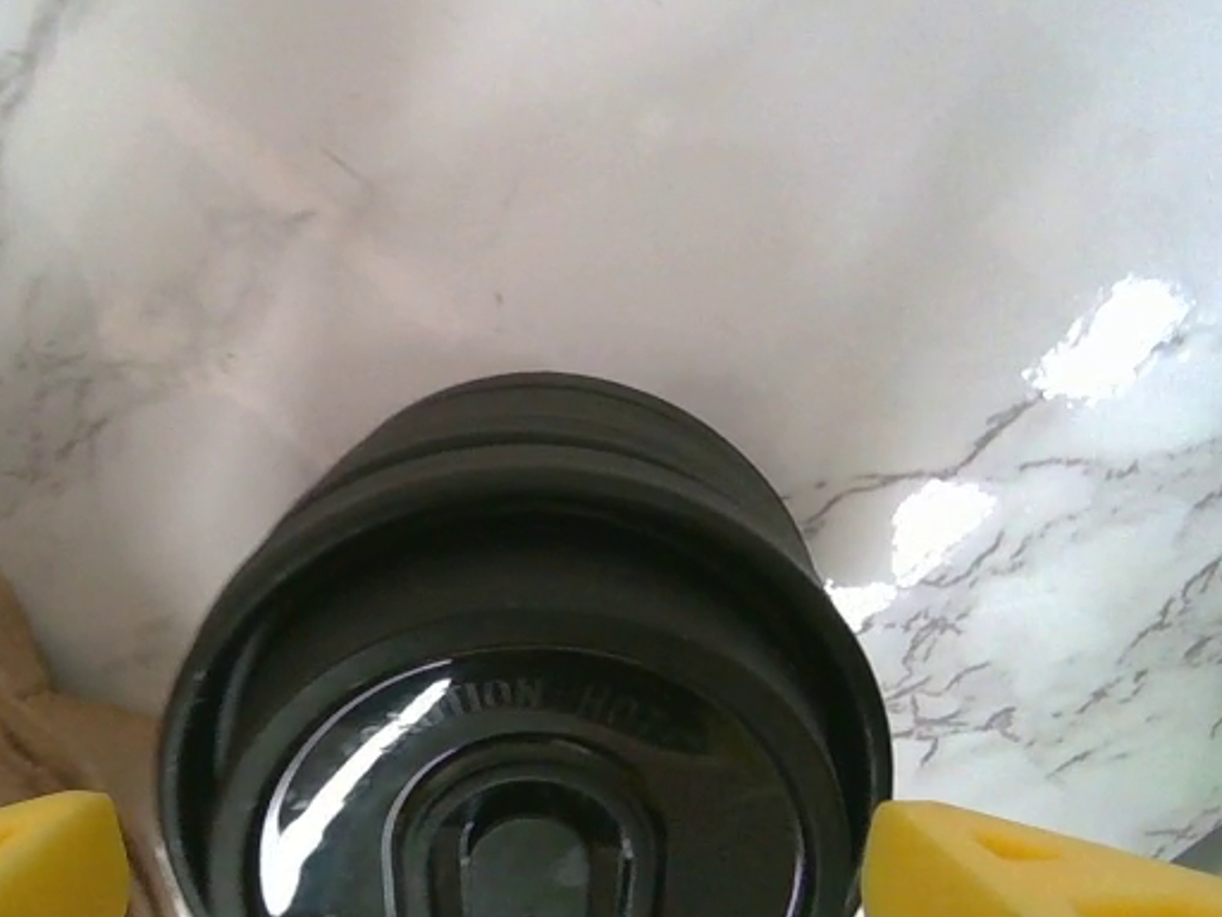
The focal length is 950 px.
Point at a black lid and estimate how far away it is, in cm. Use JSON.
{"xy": [514, 669], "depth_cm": 9.5}
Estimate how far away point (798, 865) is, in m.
0.105
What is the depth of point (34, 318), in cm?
16.4
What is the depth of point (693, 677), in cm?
9.5
